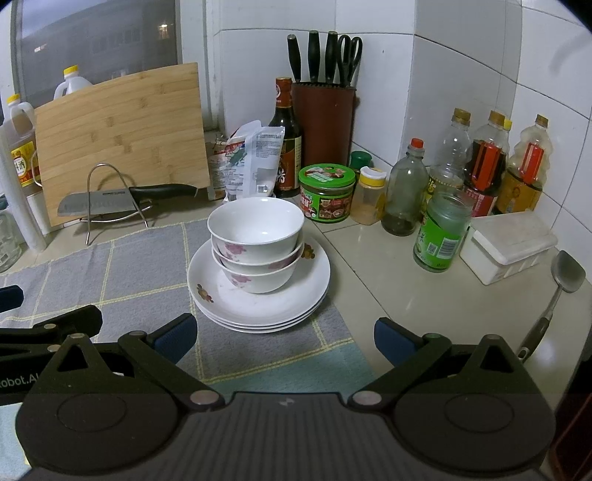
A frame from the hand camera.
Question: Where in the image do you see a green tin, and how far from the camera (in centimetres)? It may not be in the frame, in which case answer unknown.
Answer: (325, 192), 45.2 cm

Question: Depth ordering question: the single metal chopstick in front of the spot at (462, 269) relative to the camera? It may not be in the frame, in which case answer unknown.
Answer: unknown

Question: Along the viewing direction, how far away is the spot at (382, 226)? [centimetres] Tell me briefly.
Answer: The spot at (382, 226) is at a depth of 49.0 cm.

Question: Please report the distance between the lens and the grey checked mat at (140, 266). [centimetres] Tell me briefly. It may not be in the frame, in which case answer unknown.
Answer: The grey checked mat at (140, 266) has a depth from the camera of 40.1 cm.

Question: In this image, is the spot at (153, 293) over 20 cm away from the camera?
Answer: Yes

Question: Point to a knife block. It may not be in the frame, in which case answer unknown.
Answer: (324, 121)

